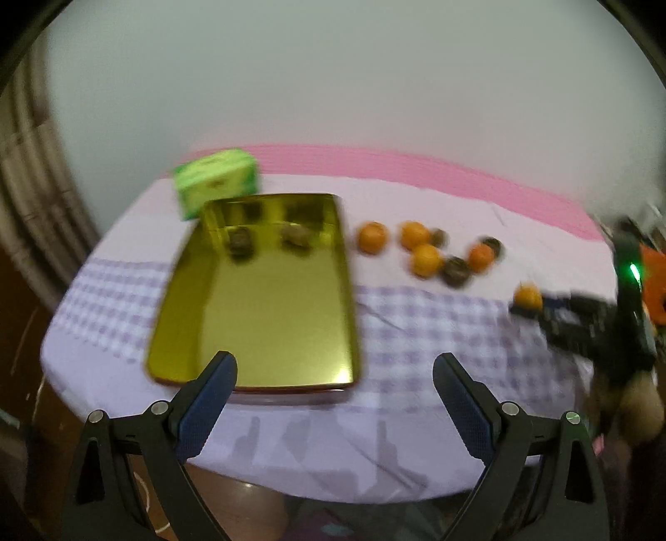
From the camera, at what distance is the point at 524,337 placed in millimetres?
242

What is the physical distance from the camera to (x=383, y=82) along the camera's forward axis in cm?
40.3

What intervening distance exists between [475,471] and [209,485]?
8.72 inches

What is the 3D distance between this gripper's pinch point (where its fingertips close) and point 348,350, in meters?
0.102

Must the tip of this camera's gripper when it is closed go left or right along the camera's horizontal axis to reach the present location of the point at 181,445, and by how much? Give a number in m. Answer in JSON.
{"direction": "left", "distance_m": 0.045}

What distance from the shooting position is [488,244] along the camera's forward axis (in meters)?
0.311

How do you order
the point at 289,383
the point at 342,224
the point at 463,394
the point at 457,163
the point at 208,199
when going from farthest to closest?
1. the point at 457,163
2. the point at 208,199
3. the point at 342,224
4. the point at 289,383
5. the point at 463,394

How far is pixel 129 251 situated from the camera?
297 mm

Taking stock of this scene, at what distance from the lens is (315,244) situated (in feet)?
1.034

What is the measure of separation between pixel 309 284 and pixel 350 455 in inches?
6.94

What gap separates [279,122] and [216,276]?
0.413 m

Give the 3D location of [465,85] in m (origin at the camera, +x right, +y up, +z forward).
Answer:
(0.279, 0.417, 0.372)

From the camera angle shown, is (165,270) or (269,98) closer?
(165,270)

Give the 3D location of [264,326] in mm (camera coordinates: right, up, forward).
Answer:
(-68, -43, 239)

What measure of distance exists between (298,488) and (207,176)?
391 mm

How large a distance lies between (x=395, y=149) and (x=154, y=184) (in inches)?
21.62

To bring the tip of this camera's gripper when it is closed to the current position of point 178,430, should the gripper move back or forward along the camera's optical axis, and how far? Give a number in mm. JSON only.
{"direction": "back", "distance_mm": 74}

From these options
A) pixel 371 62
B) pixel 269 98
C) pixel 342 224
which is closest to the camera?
pixel 342 224

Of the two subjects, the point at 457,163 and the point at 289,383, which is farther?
the point at 457,163

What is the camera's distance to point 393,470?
0.158 metres

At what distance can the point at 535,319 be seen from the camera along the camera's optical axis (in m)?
0.193

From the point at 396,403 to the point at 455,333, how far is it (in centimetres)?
9.8

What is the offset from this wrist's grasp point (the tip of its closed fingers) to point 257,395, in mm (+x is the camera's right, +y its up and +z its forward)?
(-54, -45, 31)

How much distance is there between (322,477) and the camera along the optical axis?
0.504ft

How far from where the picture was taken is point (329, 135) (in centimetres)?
51.0

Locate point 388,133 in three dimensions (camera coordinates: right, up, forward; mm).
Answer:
(122, 329, 493)

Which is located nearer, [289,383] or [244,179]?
[289,383]
